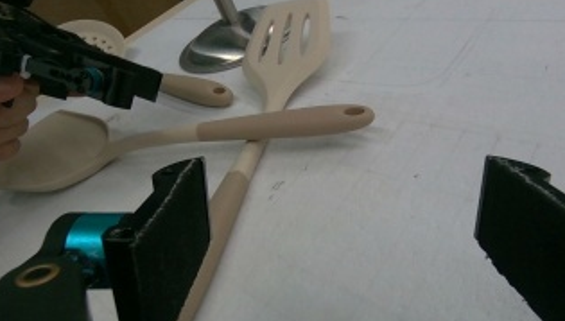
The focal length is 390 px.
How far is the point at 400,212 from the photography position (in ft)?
0.64

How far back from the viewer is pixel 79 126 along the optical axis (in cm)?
36.4

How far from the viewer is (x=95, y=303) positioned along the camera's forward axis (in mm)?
224

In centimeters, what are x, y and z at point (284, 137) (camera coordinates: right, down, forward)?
(0.2, -1.5, 25.7)

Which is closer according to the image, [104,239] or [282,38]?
[104,239]

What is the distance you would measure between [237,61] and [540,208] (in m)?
0.36

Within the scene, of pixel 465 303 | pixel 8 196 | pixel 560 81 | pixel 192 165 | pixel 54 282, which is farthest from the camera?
pixel 8 196

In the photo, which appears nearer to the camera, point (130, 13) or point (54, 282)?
point (54, 282)

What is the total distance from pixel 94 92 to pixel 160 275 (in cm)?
20.5

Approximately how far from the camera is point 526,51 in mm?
256

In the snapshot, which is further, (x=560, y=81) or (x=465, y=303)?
(x=560, y=81)

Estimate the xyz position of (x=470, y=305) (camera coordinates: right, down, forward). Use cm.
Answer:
(7.6, 5.9, 15.2)

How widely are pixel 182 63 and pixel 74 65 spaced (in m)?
0.20

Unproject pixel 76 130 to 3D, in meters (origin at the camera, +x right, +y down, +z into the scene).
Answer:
(-0.187, -0.028, 0.363)

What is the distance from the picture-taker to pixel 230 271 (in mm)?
207

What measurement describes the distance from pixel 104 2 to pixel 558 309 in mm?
2130

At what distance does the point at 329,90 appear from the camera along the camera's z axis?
0.30m

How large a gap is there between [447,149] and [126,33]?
2047 mm

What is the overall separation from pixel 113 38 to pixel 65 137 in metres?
0.21

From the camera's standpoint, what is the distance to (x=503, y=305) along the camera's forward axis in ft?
0.48

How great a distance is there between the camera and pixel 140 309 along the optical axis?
0.231 ft

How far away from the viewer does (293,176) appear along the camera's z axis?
0.24 m

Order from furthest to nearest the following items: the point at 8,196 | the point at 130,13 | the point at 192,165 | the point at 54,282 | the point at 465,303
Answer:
the point at 130,13 > the point at 8,196 > the point at 465,303 > the point at 192,165 > the point at 54,282
